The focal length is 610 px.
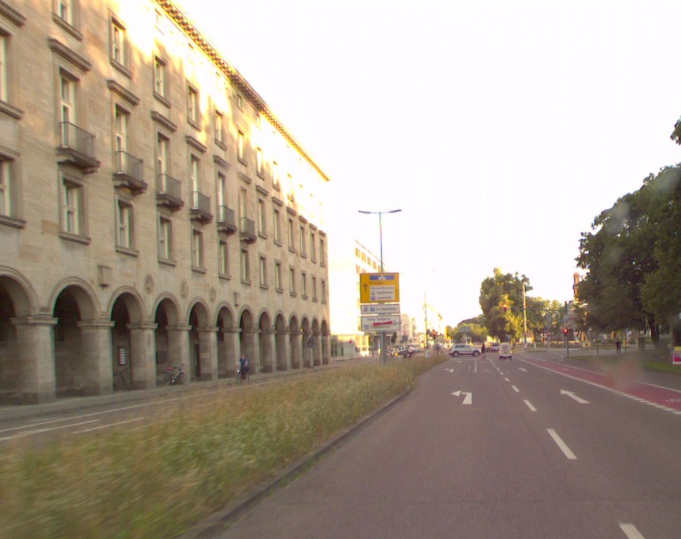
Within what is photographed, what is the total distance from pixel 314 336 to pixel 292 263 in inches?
413

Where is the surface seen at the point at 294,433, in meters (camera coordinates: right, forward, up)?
(-0.52, 7.83, -2.05)

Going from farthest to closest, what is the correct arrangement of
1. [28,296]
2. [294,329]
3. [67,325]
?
[294,329], [67,325], [28,296]

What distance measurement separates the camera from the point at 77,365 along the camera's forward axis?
108 ft

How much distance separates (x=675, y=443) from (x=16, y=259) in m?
22.9

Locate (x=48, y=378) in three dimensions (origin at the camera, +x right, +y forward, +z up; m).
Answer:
(-10.47, 25.27, -4.17)

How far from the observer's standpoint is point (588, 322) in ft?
170

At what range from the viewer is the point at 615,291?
138 feet

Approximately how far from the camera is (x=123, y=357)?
3638 centimetres

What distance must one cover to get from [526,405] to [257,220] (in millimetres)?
36396

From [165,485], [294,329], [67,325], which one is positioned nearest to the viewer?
[165,485]

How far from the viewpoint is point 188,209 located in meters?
37.0

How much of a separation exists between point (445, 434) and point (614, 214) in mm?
46175

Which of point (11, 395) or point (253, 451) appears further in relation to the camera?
point (11, 395)

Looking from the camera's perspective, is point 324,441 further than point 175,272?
No

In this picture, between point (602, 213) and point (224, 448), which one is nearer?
point (224, 448)

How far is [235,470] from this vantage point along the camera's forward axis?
6257mm

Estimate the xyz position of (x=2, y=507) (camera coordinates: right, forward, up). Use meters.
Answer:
(-2.17, 4.48, -1.58)

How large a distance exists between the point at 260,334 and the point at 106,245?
93.5ft

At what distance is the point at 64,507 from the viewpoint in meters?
4.16

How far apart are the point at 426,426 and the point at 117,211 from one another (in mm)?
23574

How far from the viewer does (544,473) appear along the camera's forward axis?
6508 millimetres

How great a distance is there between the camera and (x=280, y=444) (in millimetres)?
7606
